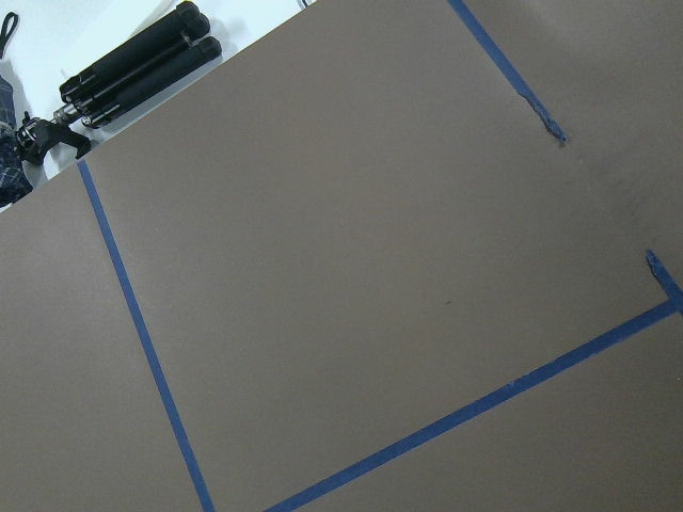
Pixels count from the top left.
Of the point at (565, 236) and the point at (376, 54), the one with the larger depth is the point at (376, 54).
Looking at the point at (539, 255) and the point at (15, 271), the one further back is the point at (15, 271).
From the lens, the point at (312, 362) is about 41.9 cm away.
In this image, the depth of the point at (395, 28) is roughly 46.1 cm.
